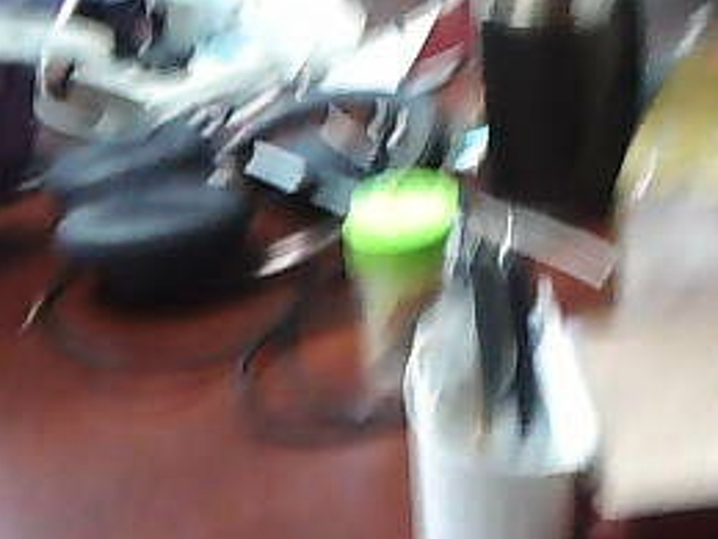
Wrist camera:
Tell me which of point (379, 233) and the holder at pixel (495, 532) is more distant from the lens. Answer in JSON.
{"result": "point (379, 233)"}
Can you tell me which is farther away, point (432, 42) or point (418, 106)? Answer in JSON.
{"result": "point (432, 42)"}
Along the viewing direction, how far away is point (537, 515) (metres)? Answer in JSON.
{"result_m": 0.381}
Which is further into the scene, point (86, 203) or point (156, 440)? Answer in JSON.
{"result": "point (86, 203)"}
